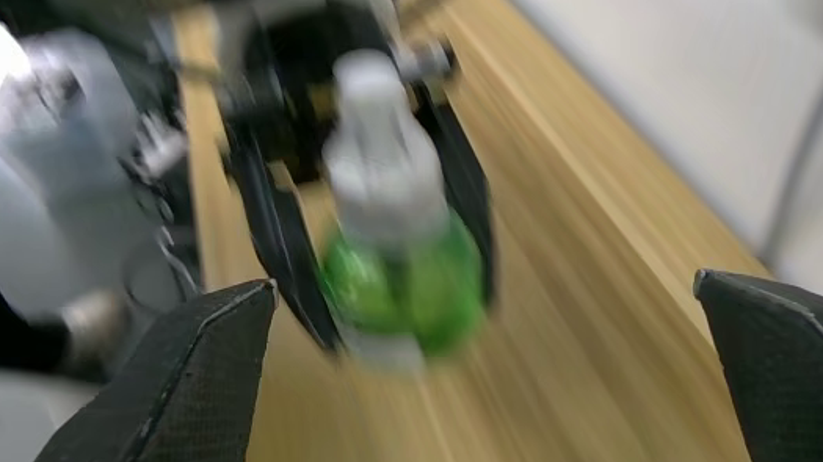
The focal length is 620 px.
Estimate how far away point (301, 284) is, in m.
0.169
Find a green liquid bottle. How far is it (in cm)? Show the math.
Pixel: (400, 256)
Edge pixels: (339, 124), (437, 359)
Size in the image = sqrt((437 - 339)**2 + (359 - 124)**2) = 255 px
Actual size ~ 6.9 cm
Depth = focal length * actual size / size in the image = 620 * 6.9 / 255 = 16.8 cm
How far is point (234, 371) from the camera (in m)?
0.084
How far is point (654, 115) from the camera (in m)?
0.413
